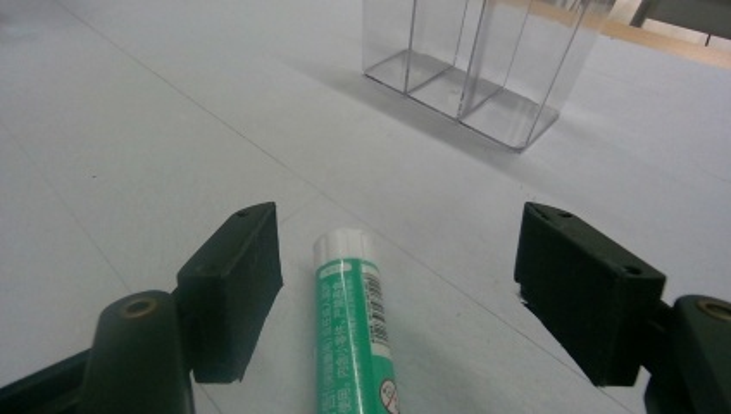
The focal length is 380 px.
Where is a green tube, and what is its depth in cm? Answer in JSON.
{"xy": [354, 337], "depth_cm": 11.8}
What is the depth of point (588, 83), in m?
0.269
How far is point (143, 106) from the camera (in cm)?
24.2
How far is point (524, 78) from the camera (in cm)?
18.7
